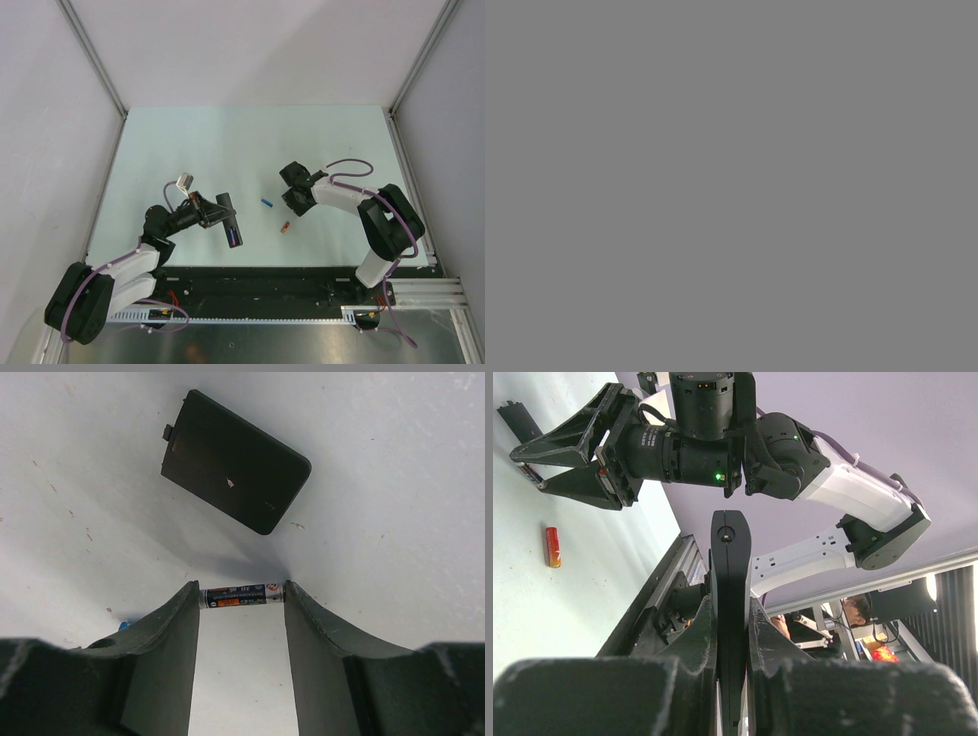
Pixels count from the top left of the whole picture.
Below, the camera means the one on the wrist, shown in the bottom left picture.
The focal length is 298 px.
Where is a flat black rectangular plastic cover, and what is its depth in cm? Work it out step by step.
Pixel: (235, 461)
Edge pixels: (167, 424), (291, 502)
Size in pixels = √((291 − 167)² + (502 − 424)²) = 146 px
Actual size ≈ 6.0 cm
Depth = focal length × actual size / size in pixels = 298 × 6.0 / 146 = 12.2 cm
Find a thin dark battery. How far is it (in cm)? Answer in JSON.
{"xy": [241, 596], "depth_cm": 14.6}
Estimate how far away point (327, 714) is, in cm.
7.3
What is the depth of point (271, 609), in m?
0.162
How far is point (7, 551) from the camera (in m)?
0.198
